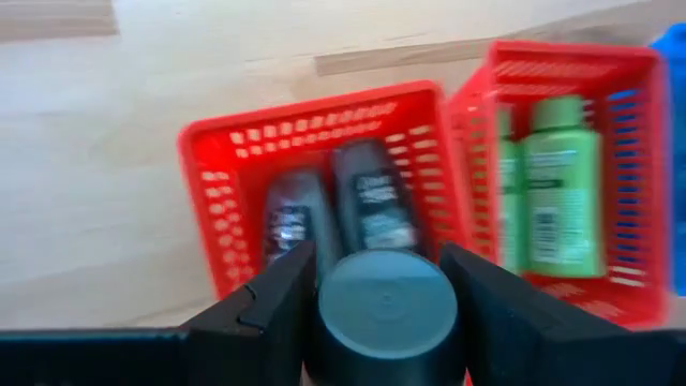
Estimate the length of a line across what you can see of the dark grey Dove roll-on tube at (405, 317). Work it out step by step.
Actual size ≈ 3.2 cm
Opposite edges: (313, 317), (458, 317)
Apparent size = 458 − 313 = 145 px
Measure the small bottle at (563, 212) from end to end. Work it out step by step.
Actual size ≈ 11.1 cm
Opposite edges: (560, 97), (566, 276)
Apparent size = √((566 − 560)² + (276 − 97)²) = 179 px
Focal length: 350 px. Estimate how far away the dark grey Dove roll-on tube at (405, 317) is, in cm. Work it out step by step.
Distance from the camera = focal length × actual size ÷ apparent size = 350 × 3.2 ÷ 145 = 7.7 cm
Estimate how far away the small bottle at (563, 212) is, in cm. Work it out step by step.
Distance from the camera = focal length × actual size ÷ apparent size = 350 × 11.1 ÷ 179 = 21.7 cm
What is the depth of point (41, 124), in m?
0.190
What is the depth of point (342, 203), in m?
0.182
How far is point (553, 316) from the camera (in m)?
0.062
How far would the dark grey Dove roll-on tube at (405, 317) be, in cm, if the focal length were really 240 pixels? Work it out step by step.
Distance from the camera = focal length × actual size ÷ apparent size = 240 × 3.2 ÷ 145 = 5.3 cm
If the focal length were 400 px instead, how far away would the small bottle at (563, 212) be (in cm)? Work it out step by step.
Distance from the camera = focal length × actual size ÷ apparent size = 400 × 11.1 ÷ 179 = 24.8 cm
